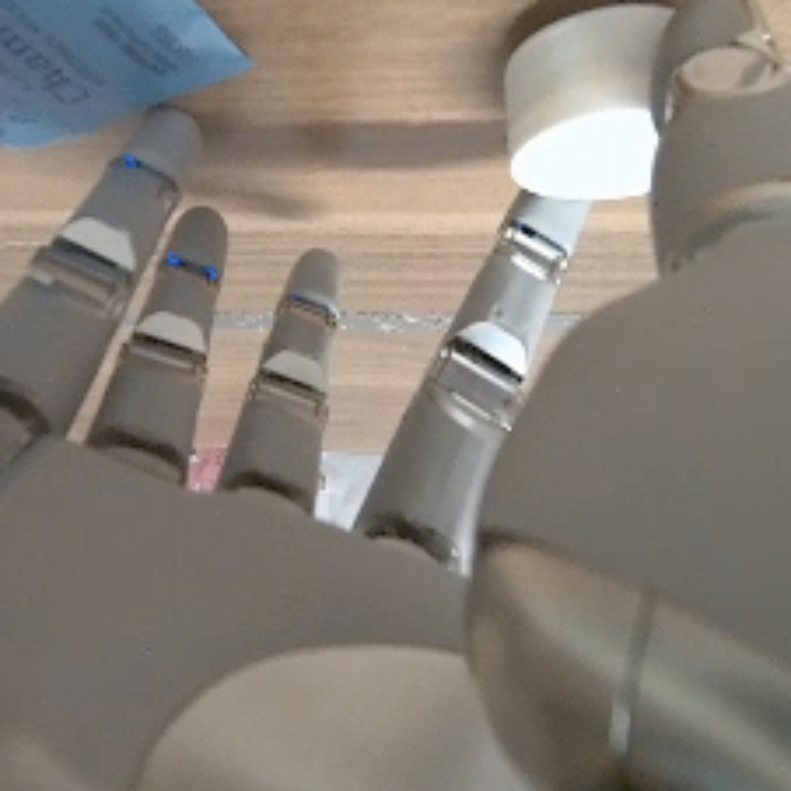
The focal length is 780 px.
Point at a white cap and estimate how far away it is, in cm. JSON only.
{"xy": [579, 103], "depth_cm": 13.1}
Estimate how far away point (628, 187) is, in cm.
14.7
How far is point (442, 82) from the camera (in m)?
0.160
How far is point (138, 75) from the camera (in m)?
0.158
